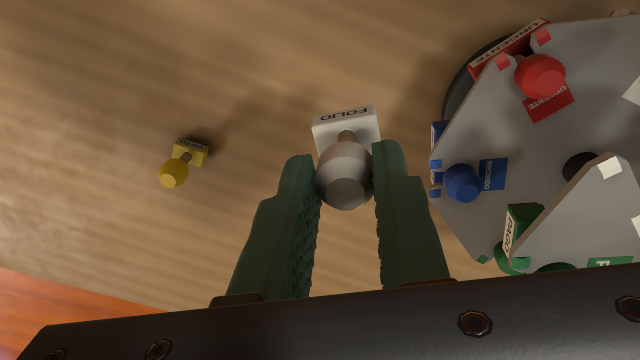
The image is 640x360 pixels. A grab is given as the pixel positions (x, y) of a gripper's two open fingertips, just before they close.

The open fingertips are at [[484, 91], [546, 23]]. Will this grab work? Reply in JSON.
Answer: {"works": false, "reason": "slips"}

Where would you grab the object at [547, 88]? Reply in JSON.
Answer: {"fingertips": [[505, 105], [564, 37]]}

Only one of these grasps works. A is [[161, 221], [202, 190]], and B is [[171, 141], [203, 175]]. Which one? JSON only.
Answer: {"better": "B", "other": "misses"}

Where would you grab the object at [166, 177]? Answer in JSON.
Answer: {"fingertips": [[161, 147], [202, 177]]}

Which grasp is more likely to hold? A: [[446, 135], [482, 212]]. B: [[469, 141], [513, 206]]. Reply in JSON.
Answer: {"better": "A", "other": "slips"}

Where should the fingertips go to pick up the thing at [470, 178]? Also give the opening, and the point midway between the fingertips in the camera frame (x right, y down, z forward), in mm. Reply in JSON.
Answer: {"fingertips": [[428, 191], [492, 164]], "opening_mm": 44, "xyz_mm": [94, -1, 261]}

